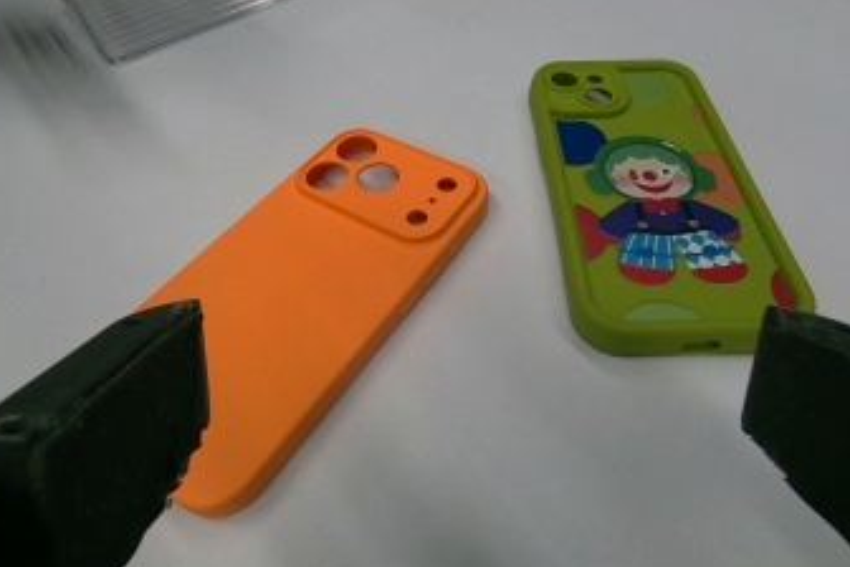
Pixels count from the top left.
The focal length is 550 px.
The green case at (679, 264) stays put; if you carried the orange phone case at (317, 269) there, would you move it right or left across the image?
right
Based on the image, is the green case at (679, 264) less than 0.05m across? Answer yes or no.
no
